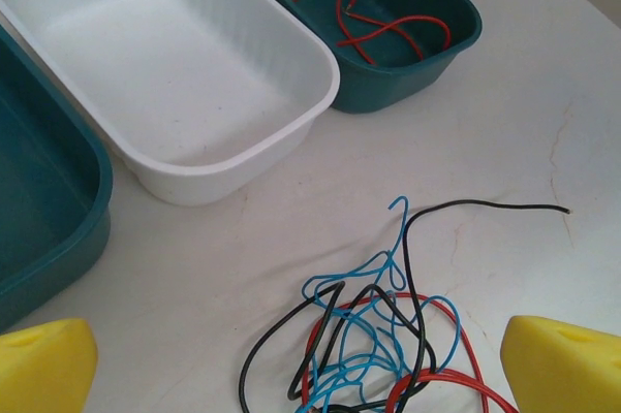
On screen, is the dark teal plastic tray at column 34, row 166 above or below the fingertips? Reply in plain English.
In the camera image, the dark teal plastic tray at column 34, row 166 is above the fingertips.
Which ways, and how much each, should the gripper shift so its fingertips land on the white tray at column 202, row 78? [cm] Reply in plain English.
The white tray at column 202, row 78 is 7.8 cm to the left, 0.7 cm up and 27.5 cm forward.
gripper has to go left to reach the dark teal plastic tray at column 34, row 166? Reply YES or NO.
YES
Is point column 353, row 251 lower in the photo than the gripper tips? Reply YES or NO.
NO.
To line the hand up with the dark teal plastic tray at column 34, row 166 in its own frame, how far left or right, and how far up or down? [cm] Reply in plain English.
To center the dark teal plastic tray at column 34, row 166 on the tool axis, the gripper moves 17.5 cm to the left and 3.2 cm down.
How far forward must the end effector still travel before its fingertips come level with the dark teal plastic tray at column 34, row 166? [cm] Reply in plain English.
Around 17.9 cm forward.
